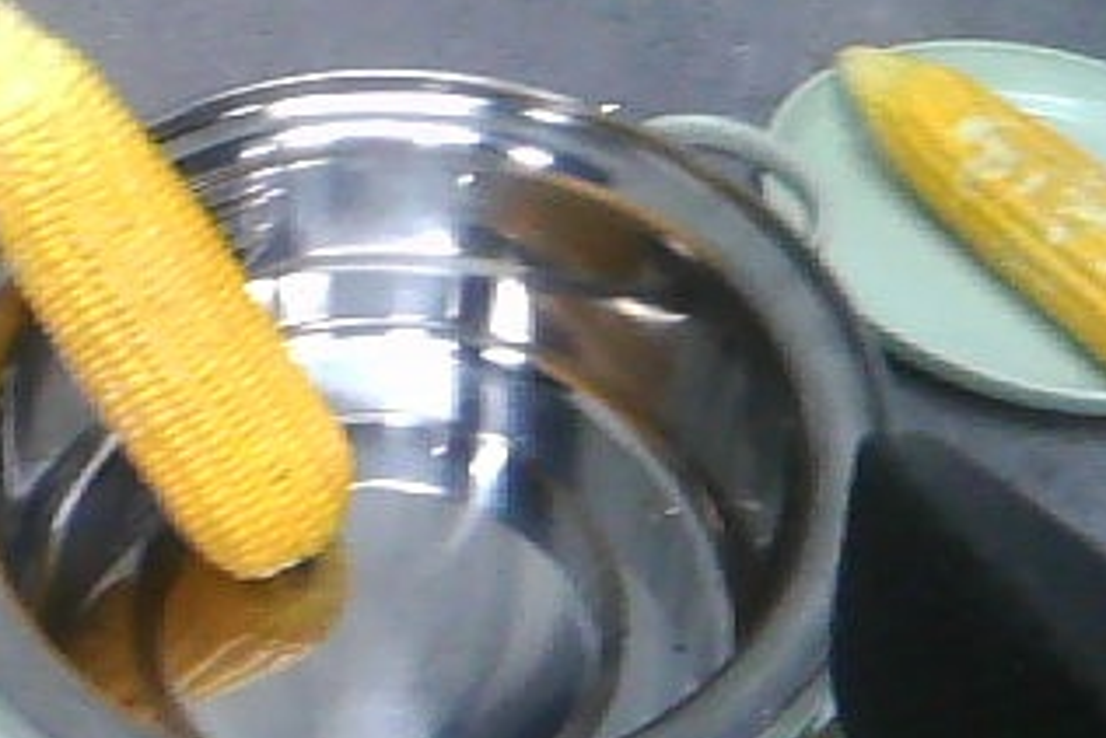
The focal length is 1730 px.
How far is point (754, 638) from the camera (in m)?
0.374
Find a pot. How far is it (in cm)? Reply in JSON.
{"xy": [568, 676], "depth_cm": 47.2}
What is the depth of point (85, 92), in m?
0.418
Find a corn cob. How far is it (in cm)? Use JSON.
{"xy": [1079, 243], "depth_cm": 59.9}
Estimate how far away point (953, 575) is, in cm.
10.1
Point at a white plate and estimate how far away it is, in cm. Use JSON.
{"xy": [932, 302], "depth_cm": 63.0}
